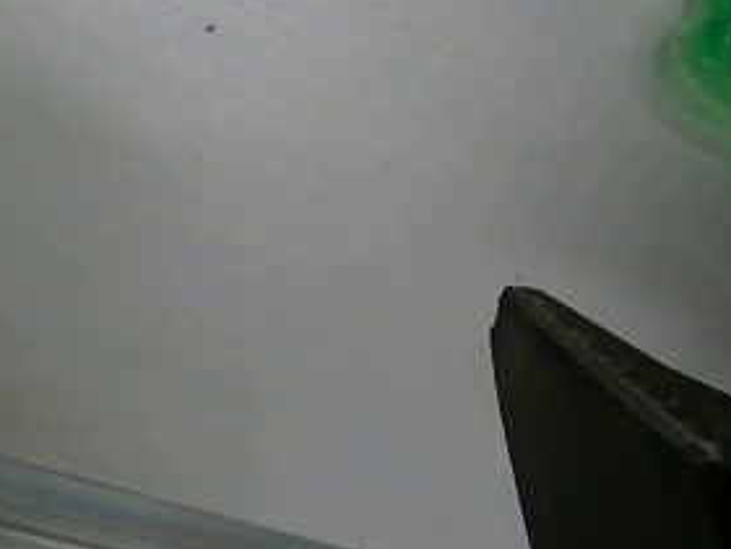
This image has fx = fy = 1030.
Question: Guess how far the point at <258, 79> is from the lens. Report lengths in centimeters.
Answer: 31.5 centimetres

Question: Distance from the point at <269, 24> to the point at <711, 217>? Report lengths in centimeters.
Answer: 17.6 centimetres

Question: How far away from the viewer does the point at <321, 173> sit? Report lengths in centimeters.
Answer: 32.9 centimetres

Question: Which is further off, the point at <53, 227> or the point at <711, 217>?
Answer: the point at <711, 217>

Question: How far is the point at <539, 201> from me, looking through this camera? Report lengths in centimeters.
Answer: 35.6 centimetres

